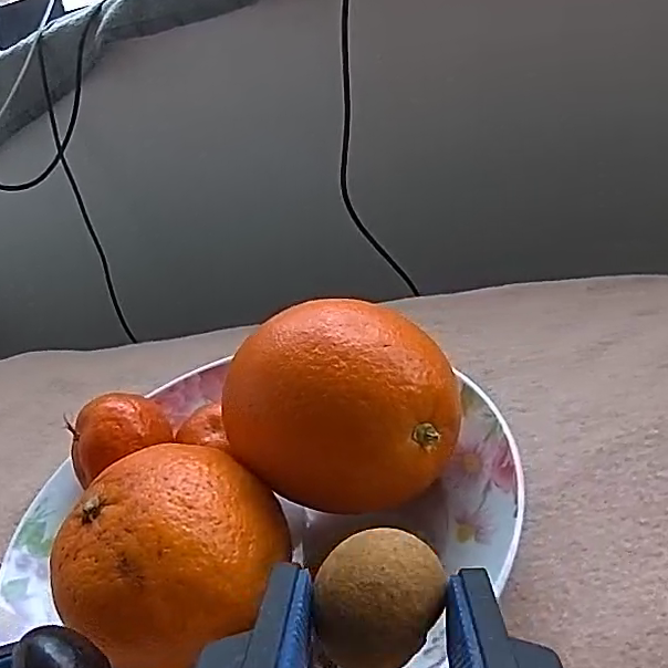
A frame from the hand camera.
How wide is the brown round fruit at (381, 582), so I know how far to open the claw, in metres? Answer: About 0.023 metres.
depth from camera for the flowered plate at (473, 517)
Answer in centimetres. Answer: About 18.9 centimetres.
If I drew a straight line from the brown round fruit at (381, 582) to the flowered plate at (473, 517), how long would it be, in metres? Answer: About 0.078 metres.
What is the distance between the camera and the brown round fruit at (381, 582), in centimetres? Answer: About 11.6 centimetres.
